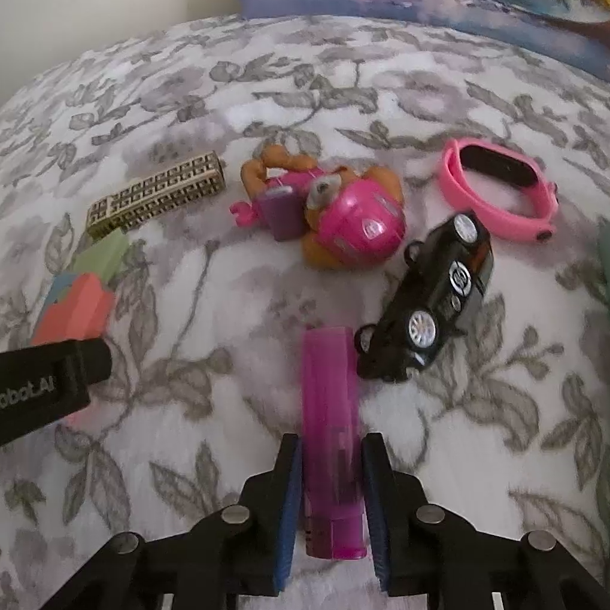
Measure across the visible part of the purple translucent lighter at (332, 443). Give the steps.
Actual span: about 1.8 cm
Opposite edges: (303, 445), (360, 442)
Span in pixels = sqrt((360 - 303)^2 + (445 - 442)^2) = 57 px
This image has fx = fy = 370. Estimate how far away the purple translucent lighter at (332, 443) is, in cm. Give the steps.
Distance from the camera = focal length * actual span / span in pixels = 370 * 1.8 / 57 = 11.7 cm
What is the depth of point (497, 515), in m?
0.11
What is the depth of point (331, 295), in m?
0.15
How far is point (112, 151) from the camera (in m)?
0.20
